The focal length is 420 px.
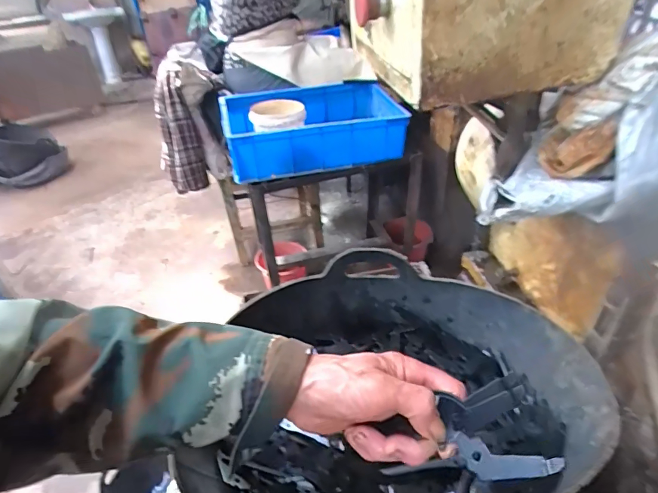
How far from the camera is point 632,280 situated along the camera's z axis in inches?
17.37

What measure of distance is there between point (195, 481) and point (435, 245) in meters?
1.498

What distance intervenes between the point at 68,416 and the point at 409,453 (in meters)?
0.241

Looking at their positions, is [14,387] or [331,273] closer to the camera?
[14,387]

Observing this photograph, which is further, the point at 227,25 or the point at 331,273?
the point at 227,25

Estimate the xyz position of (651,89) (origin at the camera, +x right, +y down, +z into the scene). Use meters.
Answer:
(0.271, -0.133, 0.373)

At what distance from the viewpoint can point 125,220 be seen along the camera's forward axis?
8.801ft

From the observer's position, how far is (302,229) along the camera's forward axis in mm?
2044

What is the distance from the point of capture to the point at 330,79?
158.6 centimetres

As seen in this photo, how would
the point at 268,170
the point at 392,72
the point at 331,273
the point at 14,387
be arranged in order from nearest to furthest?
the point at 14,387 → the point at 392,72 → the point at 331,273 → the point at 268,170

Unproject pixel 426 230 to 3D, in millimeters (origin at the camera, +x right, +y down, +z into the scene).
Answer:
(402, -67, 1788)

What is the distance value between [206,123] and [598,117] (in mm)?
1483

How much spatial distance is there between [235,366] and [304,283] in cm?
31.8

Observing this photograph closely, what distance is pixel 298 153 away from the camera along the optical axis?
48.20 inches

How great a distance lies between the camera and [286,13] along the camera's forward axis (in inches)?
60.29

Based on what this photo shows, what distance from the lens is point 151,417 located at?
302 mm

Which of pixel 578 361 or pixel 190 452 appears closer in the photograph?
pixel 190 452

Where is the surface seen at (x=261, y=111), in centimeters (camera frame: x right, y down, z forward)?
(-21.3, -42.3, 133.6)

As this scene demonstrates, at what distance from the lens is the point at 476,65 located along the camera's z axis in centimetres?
40.0

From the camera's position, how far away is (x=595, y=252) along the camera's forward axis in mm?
523

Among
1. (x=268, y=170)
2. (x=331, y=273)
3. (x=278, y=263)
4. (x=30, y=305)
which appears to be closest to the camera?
(x=30, y=305)

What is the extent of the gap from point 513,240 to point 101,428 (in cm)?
62.2

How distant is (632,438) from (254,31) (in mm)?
1627
